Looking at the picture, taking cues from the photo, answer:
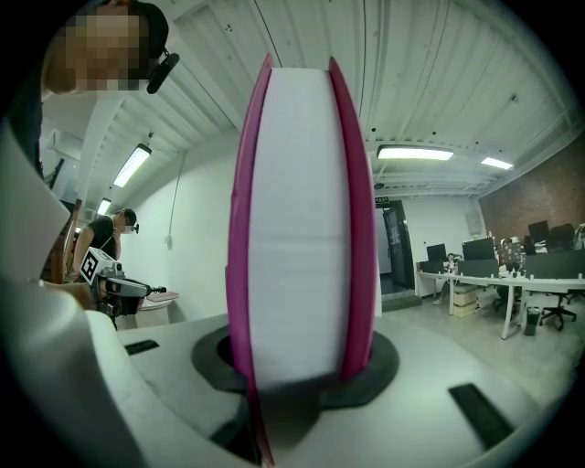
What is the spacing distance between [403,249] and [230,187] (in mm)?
3894

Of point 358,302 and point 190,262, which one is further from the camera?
point 190,262

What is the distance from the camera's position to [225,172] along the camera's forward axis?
122.8 cm

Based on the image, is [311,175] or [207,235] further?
[207,235]

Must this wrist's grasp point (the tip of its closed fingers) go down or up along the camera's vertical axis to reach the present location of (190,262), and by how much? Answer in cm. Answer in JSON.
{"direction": "down", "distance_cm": 21.3}

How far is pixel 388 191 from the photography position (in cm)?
289.4

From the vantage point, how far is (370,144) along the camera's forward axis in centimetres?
162.2

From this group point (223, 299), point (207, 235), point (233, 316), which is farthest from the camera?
point (207, 235)

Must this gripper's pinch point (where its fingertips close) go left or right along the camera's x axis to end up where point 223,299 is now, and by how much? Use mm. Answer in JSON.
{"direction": "left", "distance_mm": 578}

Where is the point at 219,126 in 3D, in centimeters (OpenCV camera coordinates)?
(-91.0, -134.3, 131.6)

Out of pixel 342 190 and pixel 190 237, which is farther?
pixel 190 237

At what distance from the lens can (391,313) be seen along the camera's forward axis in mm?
2517

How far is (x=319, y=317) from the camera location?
0.182 feet

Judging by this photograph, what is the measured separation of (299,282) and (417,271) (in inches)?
162.61

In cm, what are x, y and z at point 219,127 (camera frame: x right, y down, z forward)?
(-91.6, -134.1, 133.0)

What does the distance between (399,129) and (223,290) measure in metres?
2.818

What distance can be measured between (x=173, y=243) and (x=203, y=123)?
146.3cm

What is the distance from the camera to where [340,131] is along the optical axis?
6.4 cm

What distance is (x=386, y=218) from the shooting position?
352.2 centimetres

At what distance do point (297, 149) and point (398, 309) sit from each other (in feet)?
13.459

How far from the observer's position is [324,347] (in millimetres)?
54

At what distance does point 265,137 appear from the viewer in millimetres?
63

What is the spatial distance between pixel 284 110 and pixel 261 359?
136mm

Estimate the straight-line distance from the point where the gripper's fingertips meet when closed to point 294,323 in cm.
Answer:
5.4

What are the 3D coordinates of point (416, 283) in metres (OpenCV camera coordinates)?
(3.061, 1.205, 2.680)

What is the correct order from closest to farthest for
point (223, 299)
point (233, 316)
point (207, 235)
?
point (233, 316) < point (223, 299) < point (207, 235)

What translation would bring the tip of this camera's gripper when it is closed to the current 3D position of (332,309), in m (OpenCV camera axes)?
(0.024, -0.020, -0.050)
